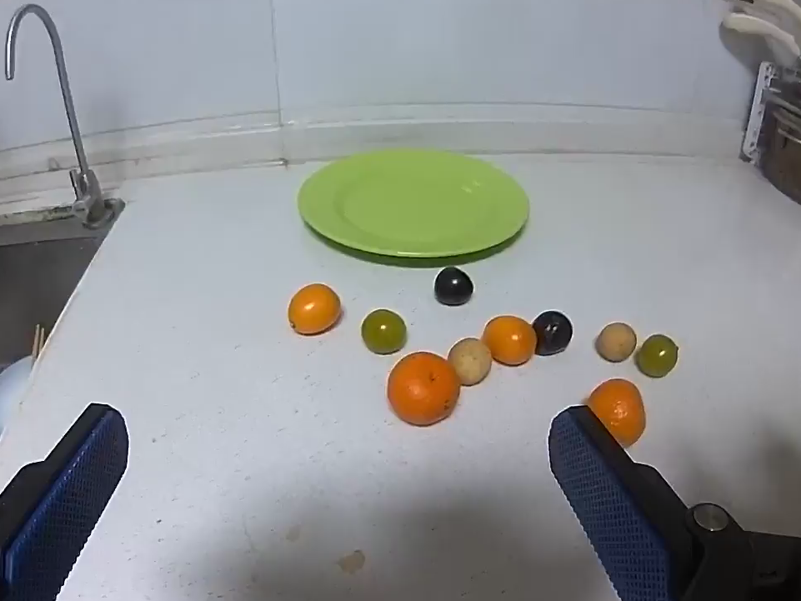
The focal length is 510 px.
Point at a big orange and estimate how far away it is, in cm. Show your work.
Position in the image: (420, 388)
Opposite edges: (407, 356), (439, 420)
Span in pixels = √((439 − 407)² + (420 − 356)²) = 72 px
True span ≈ 4.0 cm
Depth = focal length × true span ÷ span in pixels = 510 × 4.0 ÷ 72 = 28.3 cm
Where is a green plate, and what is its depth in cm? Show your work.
Position in the image: (402, 203)
Opposite edges: (298, 203), (528, 203)
Span in pixels = 528 − 298 = 230 px
True span ≈ 21.7 cm
Depth = focal length × true span ÷ span in pixels = 510 × 21.7 ÷ 230 = 48.1 cm
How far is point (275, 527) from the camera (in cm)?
23.0
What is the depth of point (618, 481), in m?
0.076
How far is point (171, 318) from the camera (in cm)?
37.2
